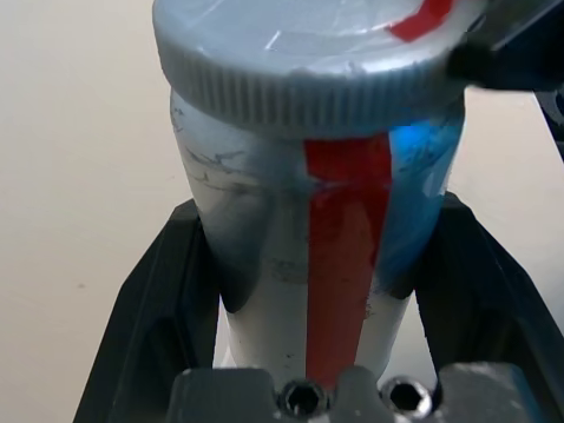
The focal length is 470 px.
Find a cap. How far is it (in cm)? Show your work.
Position in the image: (358, 47)
Opposite edges: (157, 43), (471, 25)
Size in pixels = sqrt((471 - 157)^2 + (43 - 25)^2) = 315 px
Real size ≈ 4.4 cm
Distance from the camera = focal length * real size / size in pixels = 470 * 4.4 / 315 = 6.6 cm
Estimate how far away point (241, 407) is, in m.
0.06
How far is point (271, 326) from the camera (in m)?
0.10
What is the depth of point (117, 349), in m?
0.07
